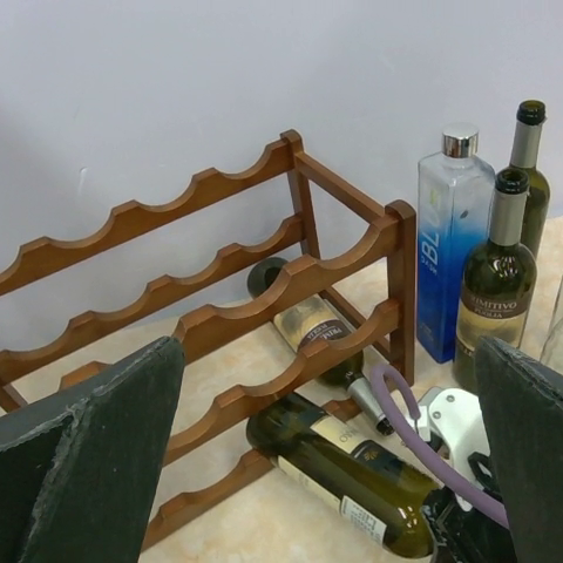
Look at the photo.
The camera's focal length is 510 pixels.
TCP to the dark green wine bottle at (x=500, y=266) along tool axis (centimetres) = 25.0
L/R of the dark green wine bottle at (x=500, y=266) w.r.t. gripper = right
